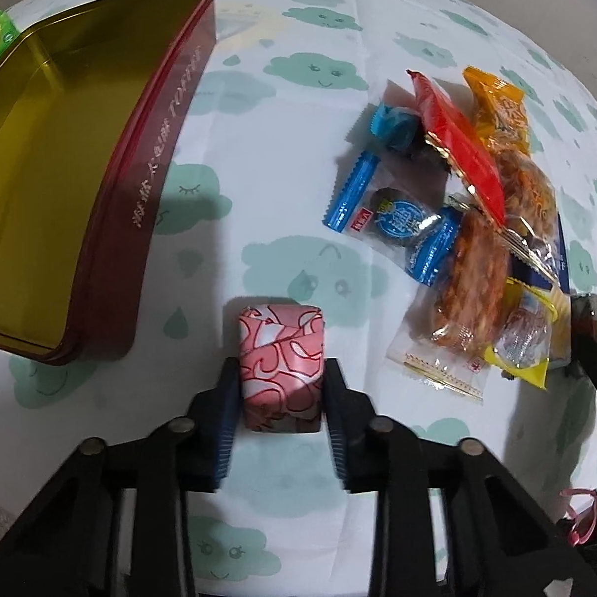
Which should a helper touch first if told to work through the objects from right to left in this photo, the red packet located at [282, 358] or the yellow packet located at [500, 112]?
The yellow packet
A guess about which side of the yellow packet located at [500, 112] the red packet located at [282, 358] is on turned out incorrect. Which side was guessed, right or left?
Right
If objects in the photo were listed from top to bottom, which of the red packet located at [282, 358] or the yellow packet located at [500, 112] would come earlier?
The yellow packet
